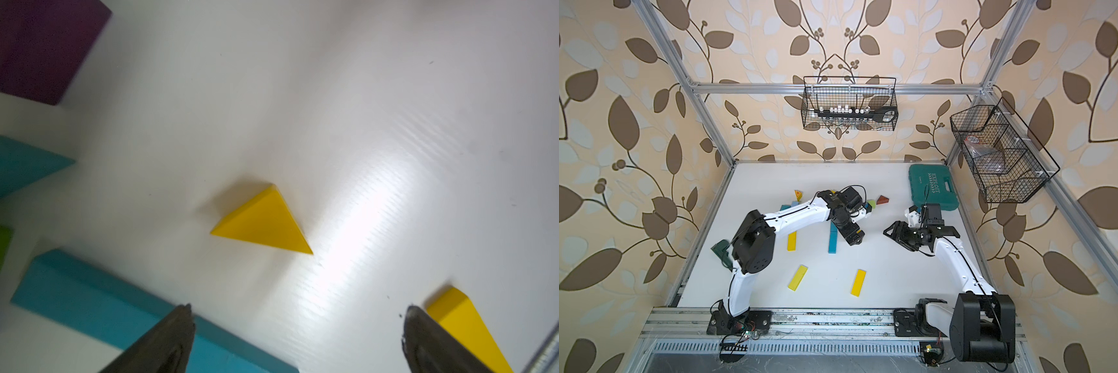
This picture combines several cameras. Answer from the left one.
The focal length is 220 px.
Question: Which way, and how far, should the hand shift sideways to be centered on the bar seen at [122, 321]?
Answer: It's 4.2 inches left.

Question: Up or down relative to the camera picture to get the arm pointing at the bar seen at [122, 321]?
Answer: Direction: down.

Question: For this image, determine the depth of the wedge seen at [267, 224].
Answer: About 5.3 inches.

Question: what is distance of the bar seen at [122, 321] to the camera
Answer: It's 5.2 inches away.

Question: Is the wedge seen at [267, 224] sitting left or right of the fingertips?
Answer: Should be left.

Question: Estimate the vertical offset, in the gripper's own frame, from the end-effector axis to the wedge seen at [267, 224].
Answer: Approximately 0.5 inches up.

